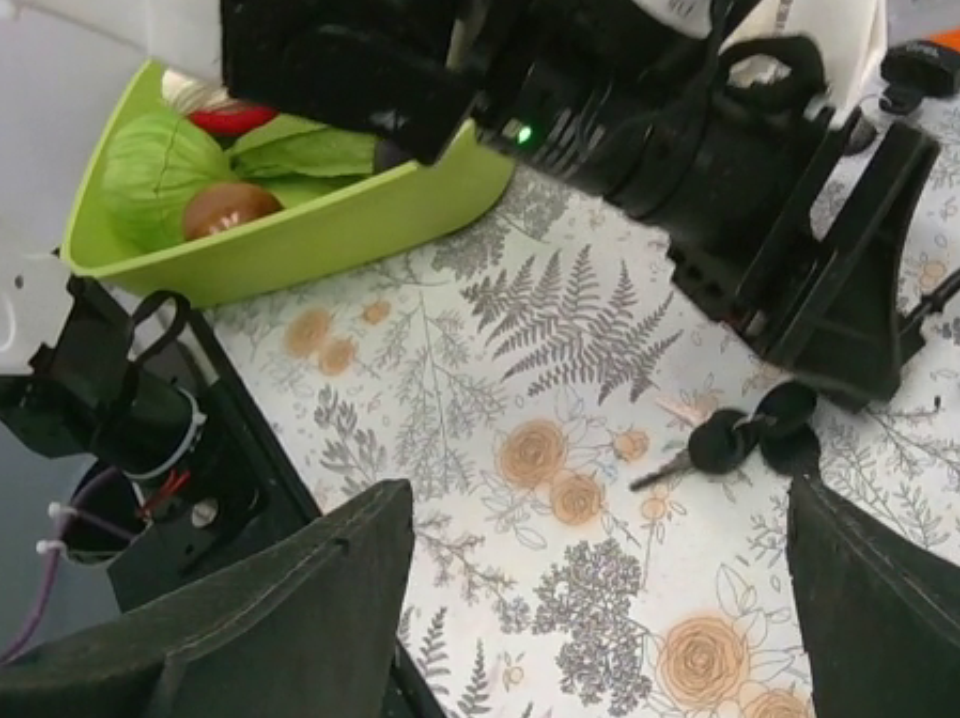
1. Which way should I jog the tool to line it up with the green basket at pixel (x=328, y=231), left or right? Reply in plain English.
Going by the photo, left.
2. Robot, how far forward along the gripper's pointing direction is the green basket at pixel (x=328, y=231) from your fingertips? Roughly is fine. Reply in plain English.
Approx. 13 in.
3. how far sideways is the dark key at pixel (x=792, y=454) from the tool tip
Roughly is fine. Reply in plain English.
3 in right, approximately.
4. Determine if the end effector, advanced 8.5 in along its pointing direction, would still be short of the dark key at pixel (x=792, y=454).
No.
